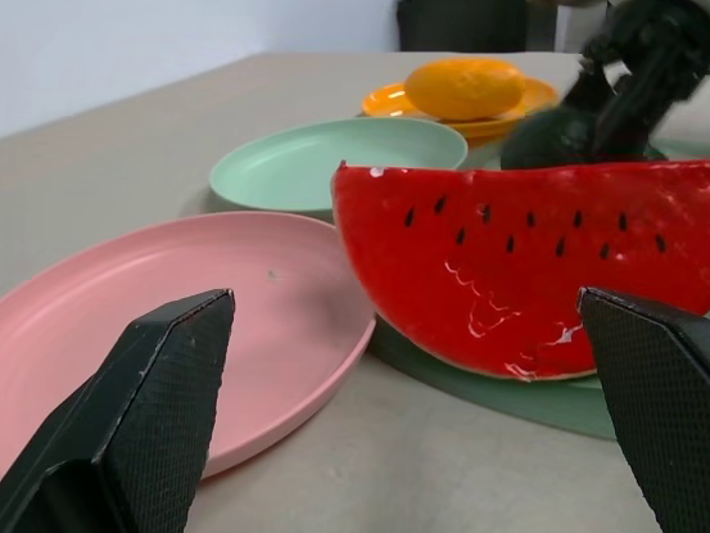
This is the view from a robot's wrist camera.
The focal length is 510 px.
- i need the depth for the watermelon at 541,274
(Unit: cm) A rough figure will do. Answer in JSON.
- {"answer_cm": 19}
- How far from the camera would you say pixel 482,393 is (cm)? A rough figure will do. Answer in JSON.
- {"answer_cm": 20}
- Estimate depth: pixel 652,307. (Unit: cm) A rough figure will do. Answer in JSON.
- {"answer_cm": 8}
